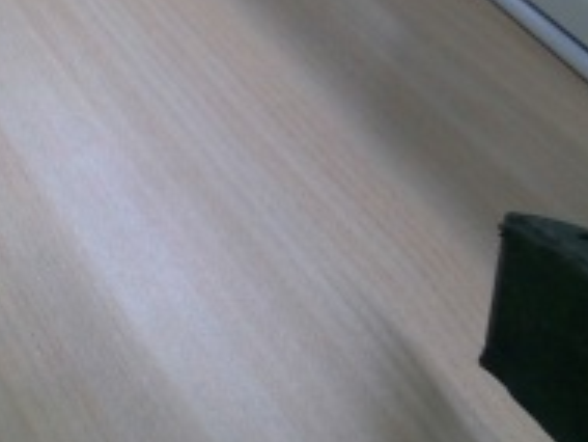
depth of the point at <483, 166>:
147 mm
camera depth of the point at <284, 378>:
116 mm
sensor-to-point at <521, 132> distance:
154 mm
sensor-to-point at <284, 331> distance:
121 mm
the point at <54, 256> → the point at <231, 325> length:
35 mm
the point at <284, 378>–the point at <483, 166> distance:
63 mm
the point at <54, 256> distance to camera:
119 mm
the point at <231, 325> range from camera:
119 mm
